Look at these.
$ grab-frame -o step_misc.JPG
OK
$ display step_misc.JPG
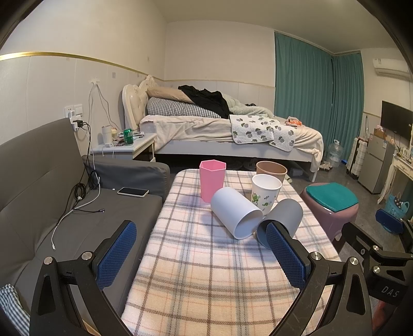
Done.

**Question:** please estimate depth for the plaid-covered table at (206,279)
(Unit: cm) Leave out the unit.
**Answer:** 21

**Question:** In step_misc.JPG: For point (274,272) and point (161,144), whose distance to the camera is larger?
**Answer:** point (161,144)

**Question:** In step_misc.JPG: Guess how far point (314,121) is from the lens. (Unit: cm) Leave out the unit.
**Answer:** 265

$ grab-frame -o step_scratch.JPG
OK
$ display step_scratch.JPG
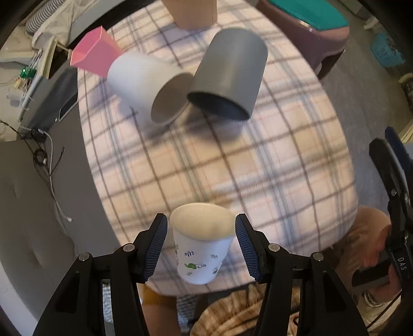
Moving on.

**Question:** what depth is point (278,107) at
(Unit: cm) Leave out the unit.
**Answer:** 17

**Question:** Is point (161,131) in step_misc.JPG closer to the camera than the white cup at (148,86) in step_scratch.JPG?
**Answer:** no

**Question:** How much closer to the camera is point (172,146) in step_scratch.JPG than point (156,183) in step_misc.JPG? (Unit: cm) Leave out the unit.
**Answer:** 59

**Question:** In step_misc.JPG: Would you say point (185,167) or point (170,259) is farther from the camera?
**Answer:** point (185,167)

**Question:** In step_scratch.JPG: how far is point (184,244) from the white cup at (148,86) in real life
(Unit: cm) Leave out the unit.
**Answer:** 15

